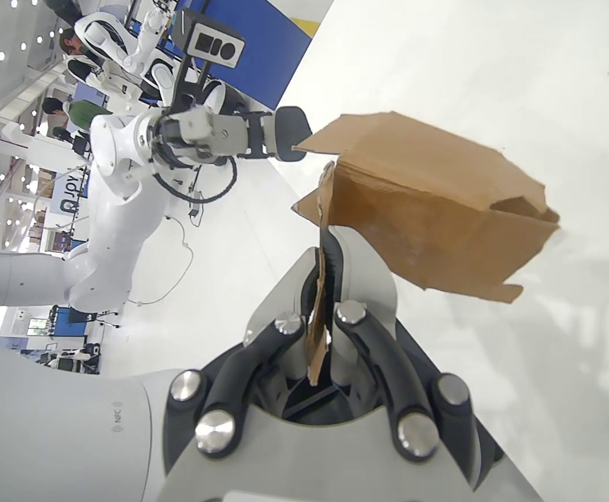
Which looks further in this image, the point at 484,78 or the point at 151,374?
the point at 151,374

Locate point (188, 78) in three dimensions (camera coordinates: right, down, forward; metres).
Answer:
(-0.132, -0.199, 0.310)

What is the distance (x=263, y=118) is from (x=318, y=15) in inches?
88.91

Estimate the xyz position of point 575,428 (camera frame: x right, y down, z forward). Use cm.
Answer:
(22.4, 14.8, 20.8)

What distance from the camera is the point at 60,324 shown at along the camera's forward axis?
415.7 cm

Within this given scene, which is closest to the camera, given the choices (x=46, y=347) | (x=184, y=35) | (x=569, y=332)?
(x=569, y=332)

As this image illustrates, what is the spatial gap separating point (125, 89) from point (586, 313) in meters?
3.024

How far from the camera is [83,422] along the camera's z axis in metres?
0.300

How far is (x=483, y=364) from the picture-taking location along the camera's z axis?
0.882ft

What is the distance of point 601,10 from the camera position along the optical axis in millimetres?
235

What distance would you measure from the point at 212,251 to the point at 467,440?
2212 millimetres

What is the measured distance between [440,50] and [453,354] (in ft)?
1.329

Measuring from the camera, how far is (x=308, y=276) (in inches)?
4.09

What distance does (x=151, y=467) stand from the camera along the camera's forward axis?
0.310 meters

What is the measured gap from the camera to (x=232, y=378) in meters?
0.069

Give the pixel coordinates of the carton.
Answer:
(437,209)

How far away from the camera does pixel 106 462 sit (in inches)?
11.35

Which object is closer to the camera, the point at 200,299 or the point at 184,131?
the point at 184,131
